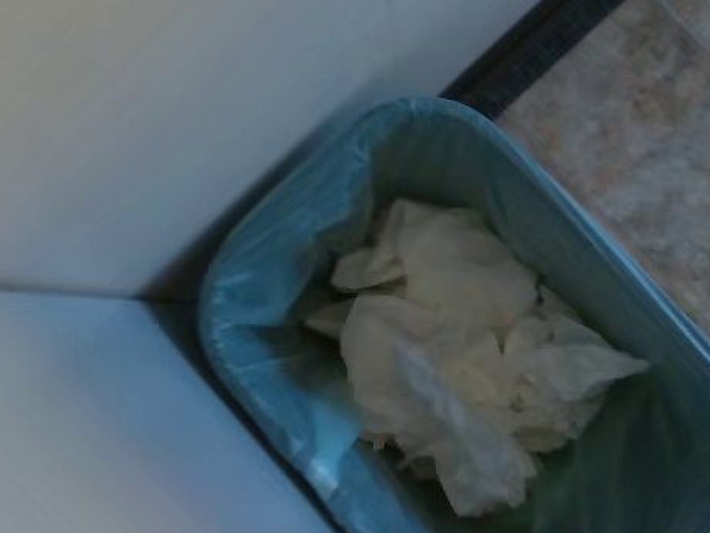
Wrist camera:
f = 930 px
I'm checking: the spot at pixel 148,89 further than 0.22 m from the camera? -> yes
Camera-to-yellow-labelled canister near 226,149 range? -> This image doesn't seem to have a yellow-labelled canister in it.
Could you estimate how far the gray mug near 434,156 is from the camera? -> I don't see the gray mug anywhere in the frame.
